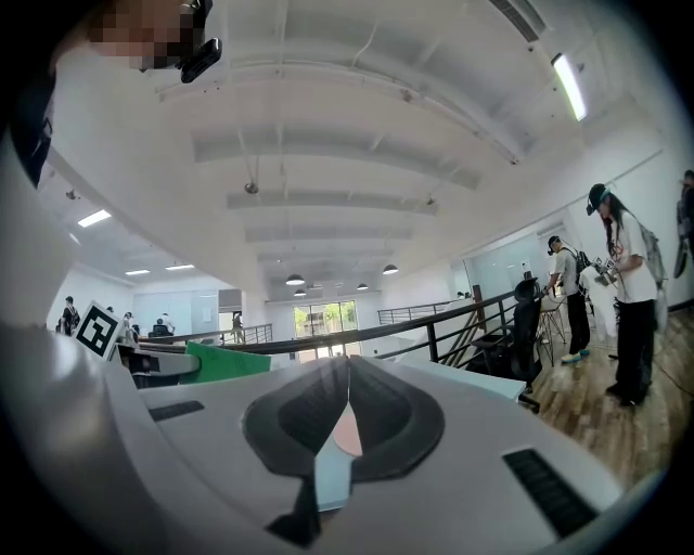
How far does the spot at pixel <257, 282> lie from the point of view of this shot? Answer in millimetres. Approx. 5711 millimetres.
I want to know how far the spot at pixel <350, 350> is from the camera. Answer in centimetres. Approx. 765.6 centimetres.
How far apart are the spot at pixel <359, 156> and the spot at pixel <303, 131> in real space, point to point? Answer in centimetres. Approx. 100.9 centimetres.
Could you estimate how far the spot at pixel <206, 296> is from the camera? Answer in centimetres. Approx. 472.9 centimetres.
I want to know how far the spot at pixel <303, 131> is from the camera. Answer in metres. Approx. 1.973 metres.
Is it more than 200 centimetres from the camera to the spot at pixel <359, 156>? Yes.
